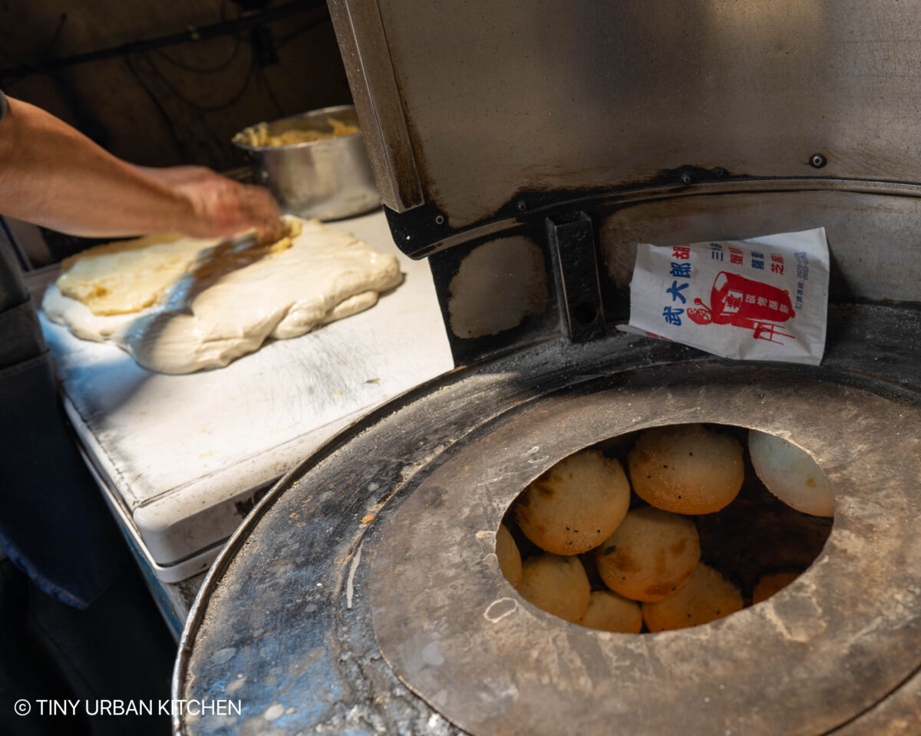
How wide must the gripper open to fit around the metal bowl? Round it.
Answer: Close to 9 inches.
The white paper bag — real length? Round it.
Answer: About 7 inches.
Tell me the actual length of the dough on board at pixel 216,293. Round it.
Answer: Estimated 17 inches.
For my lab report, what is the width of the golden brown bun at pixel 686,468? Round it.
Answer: Approximately 4 inches.
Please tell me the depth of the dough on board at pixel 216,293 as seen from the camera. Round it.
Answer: I'd say 46 inches.
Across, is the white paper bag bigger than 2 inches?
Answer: Yes.
